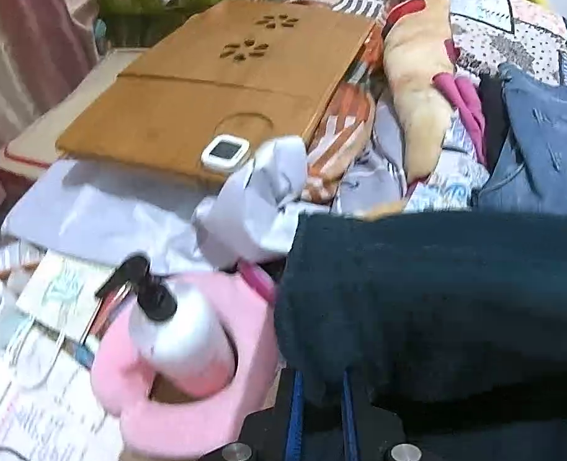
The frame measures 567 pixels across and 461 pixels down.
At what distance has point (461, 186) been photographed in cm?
33.1

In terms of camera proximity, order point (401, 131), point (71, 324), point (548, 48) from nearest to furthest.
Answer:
point (71, 324)
point (401, 131)
point (548, 48)

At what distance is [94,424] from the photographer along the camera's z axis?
1.047 feet

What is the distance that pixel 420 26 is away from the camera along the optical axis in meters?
0.565

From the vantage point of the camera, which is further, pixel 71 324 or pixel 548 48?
pixel 548 48

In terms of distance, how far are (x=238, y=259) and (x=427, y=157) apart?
0.722 feet

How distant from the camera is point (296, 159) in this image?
37.8 cm

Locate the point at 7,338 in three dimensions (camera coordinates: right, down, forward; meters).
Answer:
(-0.341, 0.113, 0.362)

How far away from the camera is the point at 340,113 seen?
495 mm

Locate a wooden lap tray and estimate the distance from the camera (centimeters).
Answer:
(224, 90), 47.4 centimeters

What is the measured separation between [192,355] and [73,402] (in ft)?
0.628

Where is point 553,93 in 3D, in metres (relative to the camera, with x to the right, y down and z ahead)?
(0.353, -0.202, 0.400)

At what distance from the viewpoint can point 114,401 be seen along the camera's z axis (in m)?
0.302

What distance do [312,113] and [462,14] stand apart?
1.317 ft

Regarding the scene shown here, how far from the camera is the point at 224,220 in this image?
0.343 metres

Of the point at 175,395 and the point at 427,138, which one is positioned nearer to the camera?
the point at 175,395

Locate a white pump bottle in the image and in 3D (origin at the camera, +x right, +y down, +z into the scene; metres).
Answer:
(181, 332), at (-0.074, 0.070, 0.258)

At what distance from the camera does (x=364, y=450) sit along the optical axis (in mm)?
73

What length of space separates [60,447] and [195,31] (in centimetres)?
64.2

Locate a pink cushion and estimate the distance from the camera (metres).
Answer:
(175, 431), 0.292 metres
